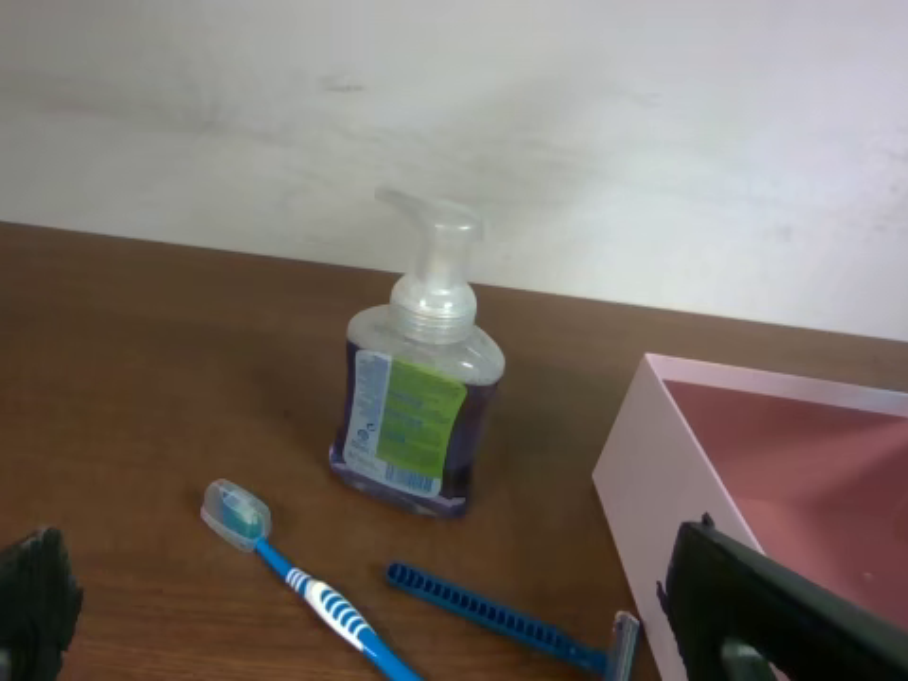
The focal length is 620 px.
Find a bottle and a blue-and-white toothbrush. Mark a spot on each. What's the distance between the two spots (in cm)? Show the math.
Bottle: pixel (422, 358), depth ≈ 29.2 cm
Blue-and-white toothbrush: pixel (237, 519), depth ≈ 29.9 cm
Gap in the image plane ≈ 11.9 cm
Depth gap = 29.9 - 29.2 = 0.7 cm
Straight-line distance = √(gap in the image plane² + depth gap²) = √(11.9² + 0.7²) = 11.9 cm
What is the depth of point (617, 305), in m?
0.64
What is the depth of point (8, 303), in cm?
47.7
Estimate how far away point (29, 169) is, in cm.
58.7
